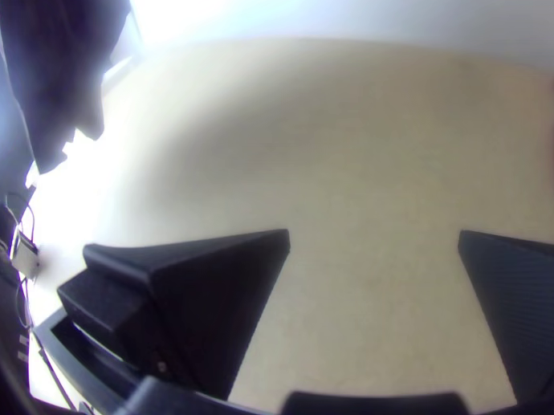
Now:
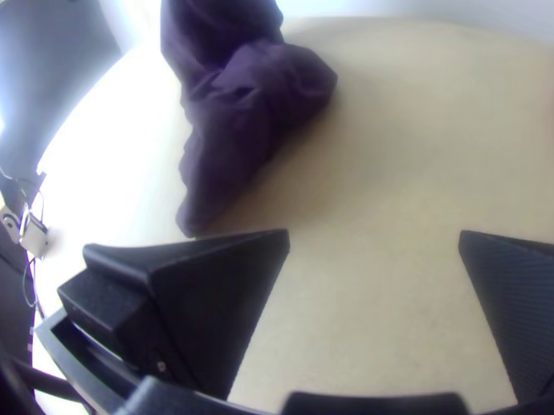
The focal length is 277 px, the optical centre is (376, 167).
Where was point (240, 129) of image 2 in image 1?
moved
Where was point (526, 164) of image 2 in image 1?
[520, 207]
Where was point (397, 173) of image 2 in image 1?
[393, 220]
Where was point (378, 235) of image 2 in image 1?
[376, 285]
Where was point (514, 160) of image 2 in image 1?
[509, 203]
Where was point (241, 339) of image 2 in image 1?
on the gripper
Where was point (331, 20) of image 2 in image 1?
[323, 42]
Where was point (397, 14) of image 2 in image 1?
[390, 36]
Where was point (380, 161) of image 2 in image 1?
[377, 207]
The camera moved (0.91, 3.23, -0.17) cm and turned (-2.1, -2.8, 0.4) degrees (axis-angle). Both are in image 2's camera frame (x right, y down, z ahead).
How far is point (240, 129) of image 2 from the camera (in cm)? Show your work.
Same point in image 1: it moved, so can't triangulate
Depth by eye ≈ 21.1 cm
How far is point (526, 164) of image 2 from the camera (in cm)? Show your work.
Same point in image 1: (520, 207)
Lens distortion: too large to triangulate
Depth by eye ≈ 23.7 cm
